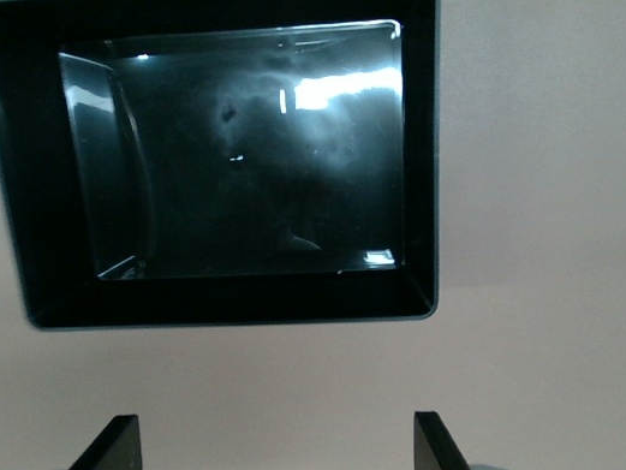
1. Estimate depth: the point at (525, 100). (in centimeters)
About 41.1 cm.
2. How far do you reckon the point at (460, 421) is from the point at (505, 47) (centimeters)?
About 36.4 cm.
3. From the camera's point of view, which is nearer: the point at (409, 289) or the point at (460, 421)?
The point at (409, 289).
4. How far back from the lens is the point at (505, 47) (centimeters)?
About 40.3 cm.
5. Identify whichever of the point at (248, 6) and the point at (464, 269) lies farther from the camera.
The point at (464, 269).
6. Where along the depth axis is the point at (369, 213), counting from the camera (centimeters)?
About 44.1 cm.
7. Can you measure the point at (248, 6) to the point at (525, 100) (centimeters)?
About 24.8 cm.
